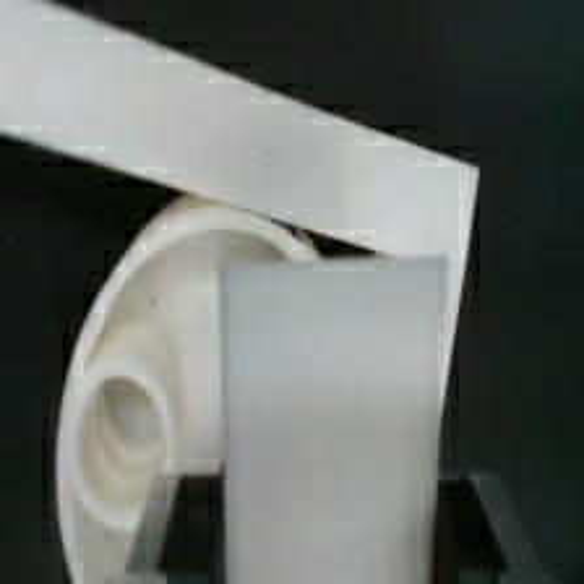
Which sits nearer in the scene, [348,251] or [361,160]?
[361,160]

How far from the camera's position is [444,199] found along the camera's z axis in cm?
13.7

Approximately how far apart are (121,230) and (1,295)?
0.142ft

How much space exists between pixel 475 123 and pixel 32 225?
166mm

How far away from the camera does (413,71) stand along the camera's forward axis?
0.517 feet

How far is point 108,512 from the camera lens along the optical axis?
131 mm

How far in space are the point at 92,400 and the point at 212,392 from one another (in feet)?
0.132

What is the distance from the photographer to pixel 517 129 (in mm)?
168

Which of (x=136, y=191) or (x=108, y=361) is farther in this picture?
(x=136, y=191)

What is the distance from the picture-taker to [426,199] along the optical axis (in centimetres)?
13.6

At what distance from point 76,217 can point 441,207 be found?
0.412 ft

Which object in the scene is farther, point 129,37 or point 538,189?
point 538,189

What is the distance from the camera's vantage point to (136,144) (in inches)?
4.61

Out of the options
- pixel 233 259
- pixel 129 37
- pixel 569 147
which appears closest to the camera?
pixel 129 37

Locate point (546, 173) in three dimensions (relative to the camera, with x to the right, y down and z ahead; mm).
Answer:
(105, -27, 173)

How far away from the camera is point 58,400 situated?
0.154m

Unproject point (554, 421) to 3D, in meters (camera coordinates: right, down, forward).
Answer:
(0.120, 0.035, 0.192)

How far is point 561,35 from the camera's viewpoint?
16.5cm

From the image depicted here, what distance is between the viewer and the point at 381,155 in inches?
5.14

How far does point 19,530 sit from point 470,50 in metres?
0.203

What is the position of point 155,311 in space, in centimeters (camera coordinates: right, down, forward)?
(-5.0, 0.5, 14.5)

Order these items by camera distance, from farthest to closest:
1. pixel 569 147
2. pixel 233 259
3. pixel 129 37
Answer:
1. pixel 569 147
2. pixel 233 259
3. pixel 129 37
